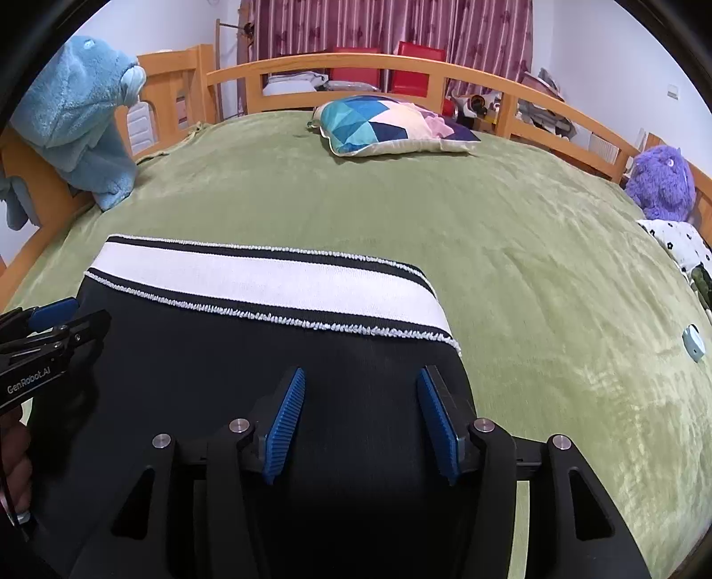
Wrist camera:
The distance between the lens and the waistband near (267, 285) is 13.8 cm.
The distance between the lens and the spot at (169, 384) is 10.9 cm.
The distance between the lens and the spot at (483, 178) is 45.5 cm.
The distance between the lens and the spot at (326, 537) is 7.0 cm.
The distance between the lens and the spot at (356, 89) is 132.7 cm.
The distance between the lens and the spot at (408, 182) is 39.9 cm.
